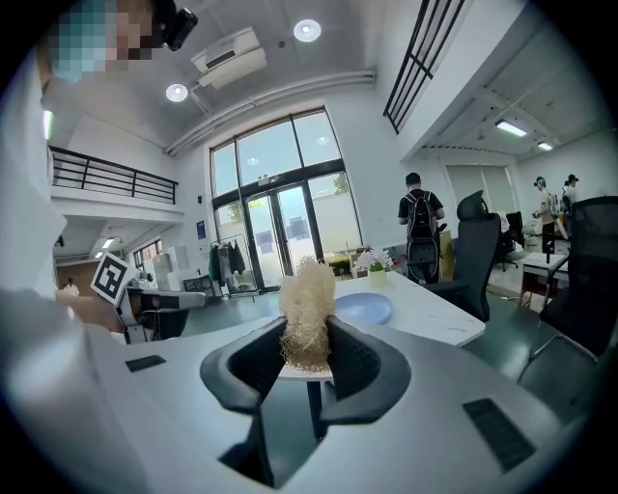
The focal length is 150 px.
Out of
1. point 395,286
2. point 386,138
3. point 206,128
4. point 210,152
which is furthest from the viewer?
point 210,152

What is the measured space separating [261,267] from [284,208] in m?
1.523

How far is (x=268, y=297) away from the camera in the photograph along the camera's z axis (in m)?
3.081

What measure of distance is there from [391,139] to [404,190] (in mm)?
1225

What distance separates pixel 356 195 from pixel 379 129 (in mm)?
1718

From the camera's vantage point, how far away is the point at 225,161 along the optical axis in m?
3.525

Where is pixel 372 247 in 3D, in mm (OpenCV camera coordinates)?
(1260, 51, 2665)

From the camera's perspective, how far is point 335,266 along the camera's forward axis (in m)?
2.790

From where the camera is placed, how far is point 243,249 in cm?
341.8

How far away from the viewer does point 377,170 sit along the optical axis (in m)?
2.647

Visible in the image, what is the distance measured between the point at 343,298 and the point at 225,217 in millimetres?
3890

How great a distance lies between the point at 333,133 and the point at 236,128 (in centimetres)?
262.4

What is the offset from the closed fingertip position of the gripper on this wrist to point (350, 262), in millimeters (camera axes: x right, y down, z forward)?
(824, 288, 2570)

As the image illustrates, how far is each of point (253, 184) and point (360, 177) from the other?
248.5 centimetres

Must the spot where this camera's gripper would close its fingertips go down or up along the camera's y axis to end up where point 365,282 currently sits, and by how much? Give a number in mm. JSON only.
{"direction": "down", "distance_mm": 171}

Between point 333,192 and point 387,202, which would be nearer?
point 387,202

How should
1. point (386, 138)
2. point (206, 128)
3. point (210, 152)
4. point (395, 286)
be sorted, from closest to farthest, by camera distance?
point (395, 286) < point (386, 138) < point (206, 128) < point (210, 152)

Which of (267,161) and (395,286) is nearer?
(395,286)

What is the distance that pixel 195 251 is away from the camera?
339.5 cm

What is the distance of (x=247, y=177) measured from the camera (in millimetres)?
3422

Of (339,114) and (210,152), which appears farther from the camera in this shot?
(210,152)

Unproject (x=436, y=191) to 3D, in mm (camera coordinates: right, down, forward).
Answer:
(2790, -1145, 2411)

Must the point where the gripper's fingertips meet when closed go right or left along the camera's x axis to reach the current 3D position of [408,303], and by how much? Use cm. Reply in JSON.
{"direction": "right", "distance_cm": 39.8}

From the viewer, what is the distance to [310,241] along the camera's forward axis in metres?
3.222

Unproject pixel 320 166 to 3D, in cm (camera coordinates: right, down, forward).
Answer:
(30.7, -179.5, 309.5)

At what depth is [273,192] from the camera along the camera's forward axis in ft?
10.848

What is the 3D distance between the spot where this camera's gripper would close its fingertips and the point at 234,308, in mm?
3262
